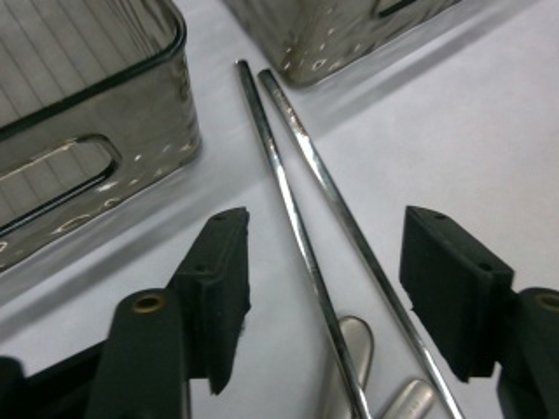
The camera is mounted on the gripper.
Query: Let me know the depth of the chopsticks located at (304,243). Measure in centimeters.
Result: Approximately 16.7 centimetres.
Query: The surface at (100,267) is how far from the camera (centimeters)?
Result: Approximately 15.8 centimetres.
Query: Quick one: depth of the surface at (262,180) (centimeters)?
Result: Approximately 17.3 centimetres.
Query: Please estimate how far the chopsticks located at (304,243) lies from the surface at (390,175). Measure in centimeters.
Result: Approximately 5.4 centimetres.
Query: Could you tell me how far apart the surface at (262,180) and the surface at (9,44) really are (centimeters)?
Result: Approximately 13.1 centimetres.
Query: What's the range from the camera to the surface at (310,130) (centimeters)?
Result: Approximately 18.2 centimetres.
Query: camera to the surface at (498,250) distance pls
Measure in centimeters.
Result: Approximately 17.5 centimetres.
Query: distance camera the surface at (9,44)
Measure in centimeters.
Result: Approximately 17.6 centimetres.
